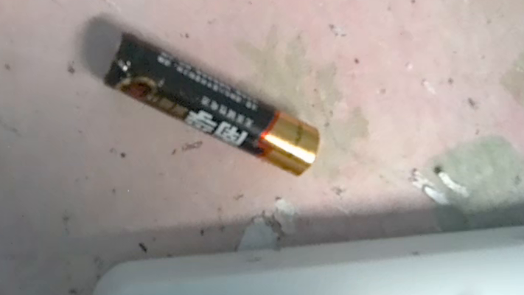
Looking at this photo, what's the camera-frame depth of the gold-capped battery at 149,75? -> 3.5 in
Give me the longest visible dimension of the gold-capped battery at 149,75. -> 1.7 in
